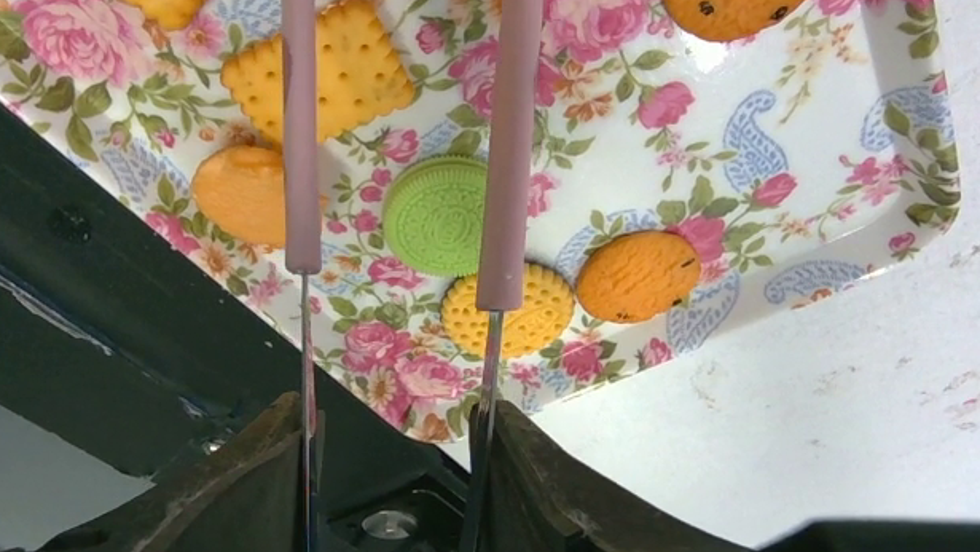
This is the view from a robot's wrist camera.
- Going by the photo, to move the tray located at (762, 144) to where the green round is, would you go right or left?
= left
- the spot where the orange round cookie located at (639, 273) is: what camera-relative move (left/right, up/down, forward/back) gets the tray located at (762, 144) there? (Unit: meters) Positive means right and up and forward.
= (-0.029, -0.038, +0.027)
